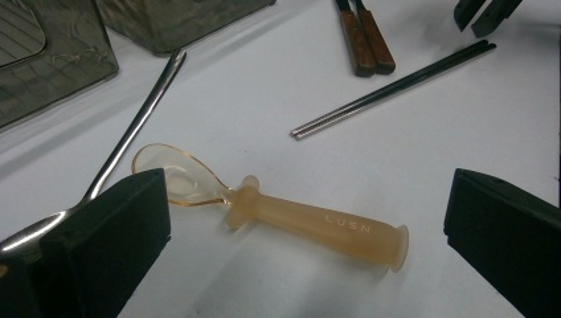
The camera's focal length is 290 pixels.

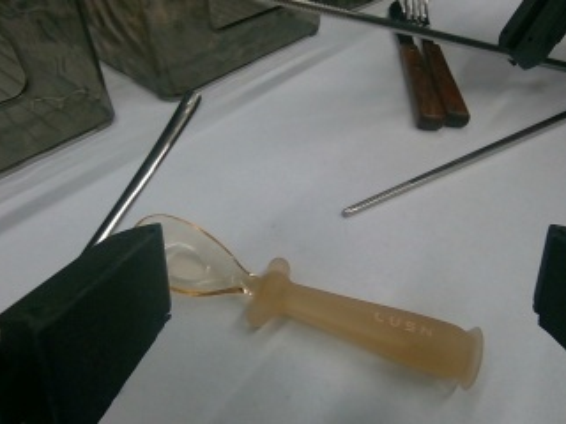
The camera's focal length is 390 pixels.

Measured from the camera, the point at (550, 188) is 20.0 cm away.
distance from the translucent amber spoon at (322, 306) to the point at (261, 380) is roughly 3.2 cm
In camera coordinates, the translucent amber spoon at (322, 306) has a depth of 13.5 cm.
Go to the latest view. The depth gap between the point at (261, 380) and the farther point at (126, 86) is 10.8 cm.
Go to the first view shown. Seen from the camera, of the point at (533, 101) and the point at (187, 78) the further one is the point at (533, 101).
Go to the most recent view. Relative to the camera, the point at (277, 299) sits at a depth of 13.8 cm.
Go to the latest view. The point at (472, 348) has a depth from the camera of 12.4 cm.
